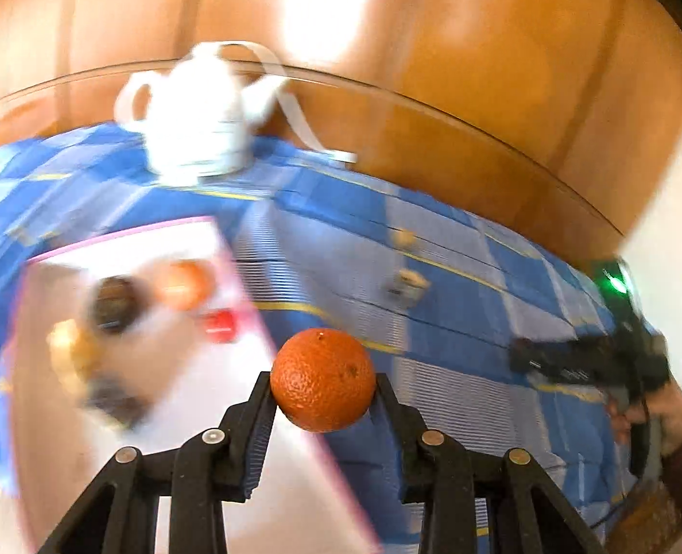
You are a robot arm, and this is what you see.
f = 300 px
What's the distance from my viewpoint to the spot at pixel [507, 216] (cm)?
Close to 57.6 centimetres.

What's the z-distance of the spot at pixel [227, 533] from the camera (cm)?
Approximately 11.0 centimetres.

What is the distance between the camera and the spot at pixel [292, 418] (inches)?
I'd say 3.6 inches.

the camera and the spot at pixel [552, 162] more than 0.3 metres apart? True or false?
true

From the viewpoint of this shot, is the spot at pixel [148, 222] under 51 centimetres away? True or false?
true

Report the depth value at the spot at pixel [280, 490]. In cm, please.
13.9 centimetres or so.

